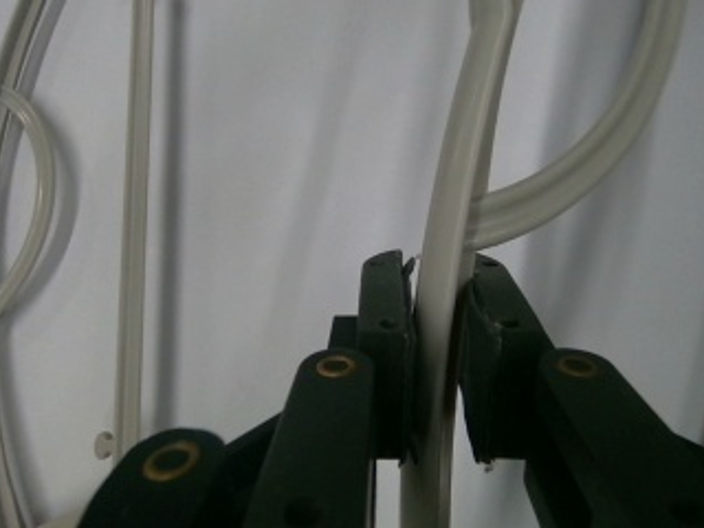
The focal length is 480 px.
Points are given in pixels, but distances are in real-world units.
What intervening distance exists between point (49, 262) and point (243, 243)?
0.325ft

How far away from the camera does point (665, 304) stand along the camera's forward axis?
0.17 metres

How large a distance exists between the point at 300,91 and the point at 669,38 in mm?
164

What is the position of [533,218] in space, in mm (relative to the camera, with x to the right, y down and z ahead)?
(33, -8, 86)

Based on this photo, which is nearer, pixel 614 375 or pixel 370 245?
pixel 614 375

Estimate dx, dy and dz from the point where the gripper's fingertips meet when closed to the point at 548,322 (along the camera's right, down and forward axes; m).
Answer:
(0.059, 0.015, 0.065)

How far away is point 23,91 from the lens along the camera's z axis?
0.26 m

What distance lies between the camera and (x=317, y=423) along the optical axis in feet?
0.20

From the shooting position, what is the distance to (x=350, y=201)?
0.21 m

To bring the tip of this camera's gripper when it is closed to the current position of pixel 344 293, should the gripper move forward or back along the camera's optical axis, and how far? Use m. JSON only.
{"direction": "forward", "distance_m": 0.087}

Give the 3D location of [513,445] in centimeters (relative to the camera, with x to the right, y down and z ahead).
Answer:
(2.7, 3.0, 7.8)

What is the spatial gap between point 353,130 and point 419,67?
0.134ft

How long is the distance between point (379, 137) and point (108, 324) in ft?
0.49

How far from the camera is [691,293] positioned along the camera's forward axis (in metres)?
0.17

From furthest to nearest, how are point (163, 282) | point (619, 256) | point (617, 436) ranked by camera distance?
point (163, 282) > point (619, 256) > point (617, 436)

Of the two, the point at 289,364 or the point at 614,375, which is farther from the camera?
the point at 289,364

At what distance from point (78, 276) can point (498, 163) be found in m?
0.20

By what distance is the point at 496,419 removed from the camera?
0.08 m

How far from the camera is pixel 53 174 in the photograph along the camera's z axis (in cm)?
24.1

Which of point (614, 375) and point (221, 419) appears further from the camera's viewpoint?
point (221, 419)

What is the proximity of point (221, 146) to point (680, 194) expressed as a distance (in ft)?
0.64

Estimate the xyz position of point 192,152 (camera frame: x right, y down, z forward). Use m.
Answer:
(-0.075, -0.053, 0.230)

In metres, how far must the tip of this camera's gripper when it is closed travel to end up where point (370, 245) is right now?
0.09

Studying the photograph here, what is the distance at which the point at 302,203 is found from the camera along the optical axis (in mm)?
212

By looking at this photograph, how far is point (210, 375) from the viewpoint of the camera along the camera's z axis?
0.680ft

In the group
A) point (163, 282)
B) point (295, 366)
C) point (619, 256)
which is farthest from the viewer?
point (163, 282)

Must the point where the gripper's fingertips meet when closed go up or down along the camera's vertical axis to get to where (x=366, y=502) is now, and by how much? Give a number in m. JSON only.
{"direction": "down", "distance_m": 0.018}
